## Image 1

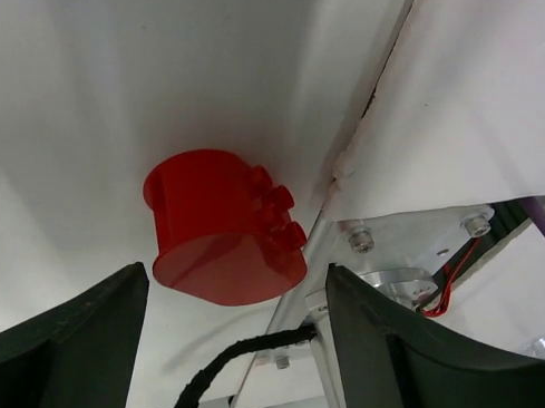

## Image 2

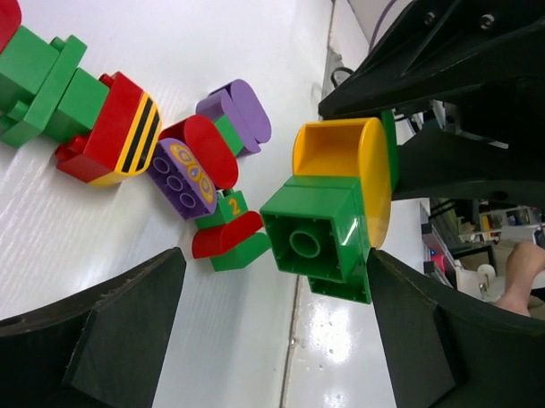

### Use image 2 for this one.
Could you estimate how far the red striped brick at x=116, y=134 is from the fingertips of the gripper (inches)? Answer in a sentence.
The gap is 5.1 inches.

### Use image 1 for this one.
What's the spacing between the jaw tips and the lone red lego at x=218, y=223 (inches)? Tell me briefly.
Looks like 1.2 inches.

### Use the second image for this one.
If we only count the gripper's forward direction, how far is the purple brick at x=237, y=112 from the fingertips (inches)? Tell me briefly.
About 7.3 inches along the axis.

